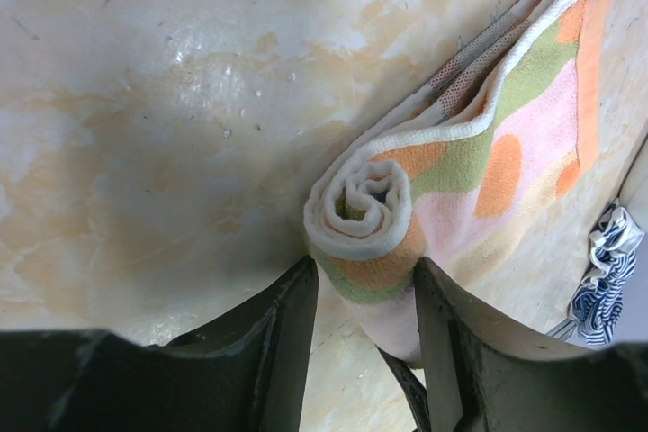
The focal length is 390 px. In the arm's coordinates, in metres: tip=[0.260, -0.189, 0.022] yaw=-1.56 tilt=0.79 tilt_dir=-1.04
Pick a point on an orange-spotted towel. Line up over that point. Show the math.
Orange-spotted towel: pixel (437, 188)
Spot straight below the gripper: (363, 266)
Gap right in the picture ≈ 0.040 m
Gap up in the picture ≈ 0.022 m
Picture right, in the arm's axes = (cos(yaw), sin(yaw)) = (cos(-1.56), sin(-1.56)) = (0.011, -1.000)
Picture up, in the arm's axes = (-sin(yaw), cos(yaw)) = (1.000, 0.011)
Move = gap right × picture right + gap up × picture up = 0.040 × (0.011, -1.000) + 0.022 × (1.000, 0.011) = (0.022, -0.040) m
New position = tip + move = (0.260, -0.189) + (0.022, -0.040) = (0.282, -0.229) m
Distance to move = √(0.022² + (-0.040)²) = 0.046 m
Lined up to begin with (within 0.02 m)? 0.046 ≥ 0.02, so no
